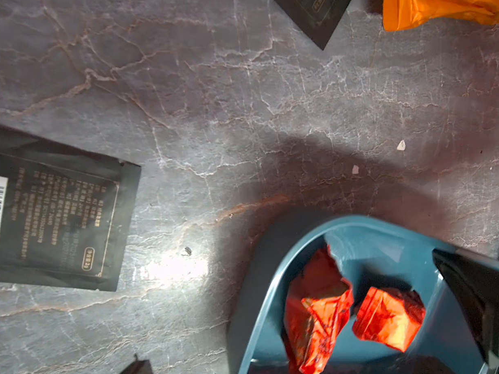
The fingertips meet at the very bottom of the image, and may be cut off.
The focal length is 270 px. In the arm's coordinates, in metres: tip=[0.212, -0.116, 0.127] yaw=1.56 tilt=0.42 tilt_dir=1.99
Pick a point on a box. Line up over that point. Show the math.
Box: at (248, 333)
Going straight down, the gripper lands at: (223, 244)
Error right in the picture ≈ 0.001 m
Error up in the picture ≈ -0.029 m
Picture right, in the arm's axes = (cos(yaw), sin(yaw)) = (cos(1.56), sin(1.56)) = (0.011, 1.000)
Picture up, in the arm's axes = (-sin(yaw), cos(yaw)) = (-1.000, 0.011)
Move = error right × picture right + error up × picture up = 0.001 × (0.011, 1.000) + (-0.029) × (-1.000, 0.011) = (0.029, 0.001) m
New position = tip + move = (0.212, -0.116) + (0.029, 0.001) = (0.241, -0.115) m
Length of the move = √(0.029² + 0.001²) = 0.029 m
Lined up before moving (within 0.02 m)? 0.029 ≥ 0.02, so no
